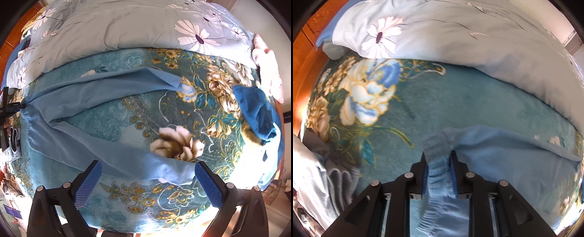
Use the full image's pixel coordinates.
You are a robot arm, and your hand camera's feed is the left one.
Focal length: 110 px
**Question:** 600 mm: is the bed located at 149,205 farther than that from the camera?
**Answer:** No

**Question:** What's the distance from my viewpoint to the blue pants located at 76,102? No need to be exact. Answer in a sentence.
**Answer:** The camera is separated from the blue pants located at 76,102 by 30 cm.

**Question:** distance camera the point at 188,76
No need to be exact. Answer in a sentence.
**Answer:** Along the camera's viewing axis, the point at 188,76 is 32 cm out.

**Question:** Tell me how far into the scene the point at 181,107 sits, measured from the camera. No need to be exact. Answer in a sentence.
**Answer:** From the viewpoint of this photo, the point at 181,107 is 31 cm away.

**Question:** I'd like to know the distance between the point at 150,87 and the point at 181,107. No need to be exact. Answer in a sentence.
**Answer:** The distance of the point at 150,87 from the point at 181,107 is about 11 cm.

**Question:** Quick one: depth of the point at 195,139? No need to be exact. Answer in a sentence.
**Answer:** Seen from the camera, the point at 195,139 lies at a depth of 29 cm.

